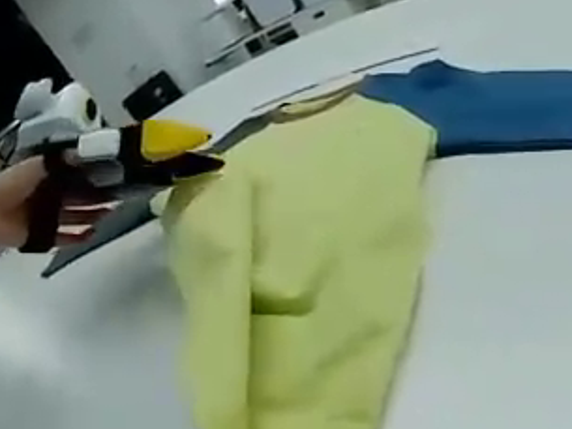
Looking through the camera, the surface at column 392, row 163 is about 24.5 cm away.
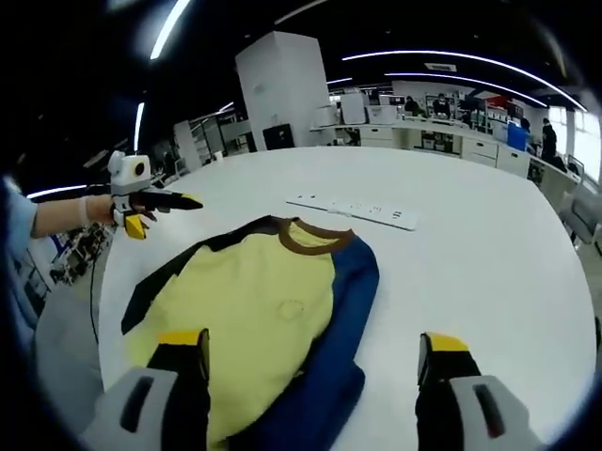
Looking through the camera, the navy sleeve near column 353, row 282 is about 21.5 cm away.
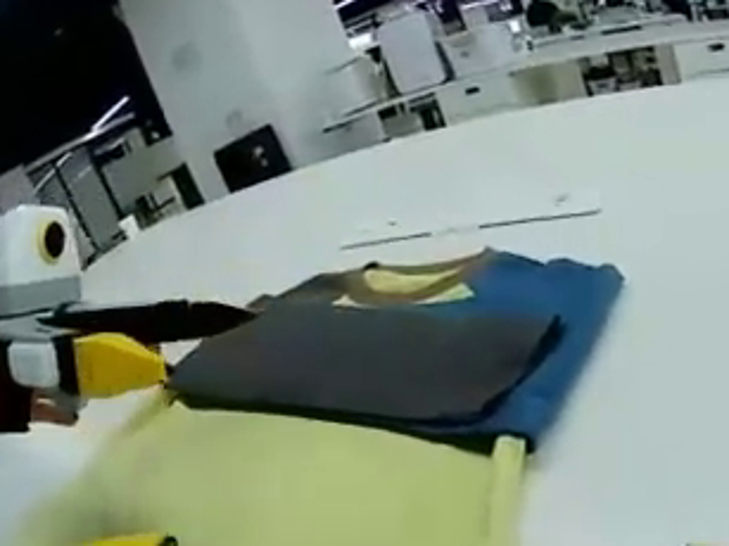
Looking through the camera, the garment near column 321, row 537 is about 20.0 cm away.
